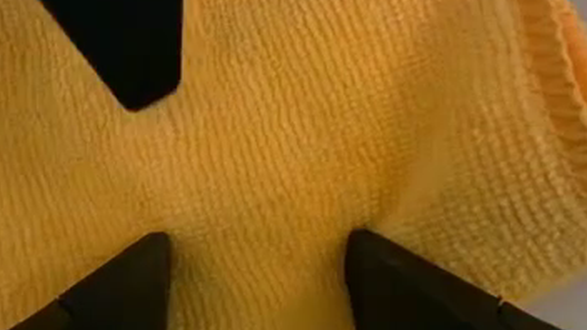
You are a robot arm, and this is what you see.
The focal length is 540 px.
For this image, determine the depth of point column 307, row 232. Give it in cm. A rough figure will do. around 11 centimetres
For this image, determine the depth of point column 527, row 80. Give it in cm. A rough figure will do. around 11 centimetres
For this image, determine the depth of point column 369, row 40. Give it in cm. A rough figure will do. around 12 centimetres
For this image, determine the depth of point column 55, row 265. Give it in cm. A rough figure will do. around 10 centimetres
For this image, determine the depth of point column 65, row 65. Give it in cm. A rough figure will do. around 12 centimetres
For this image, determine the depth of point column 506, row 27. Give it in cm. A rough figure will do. around 11 centimetres
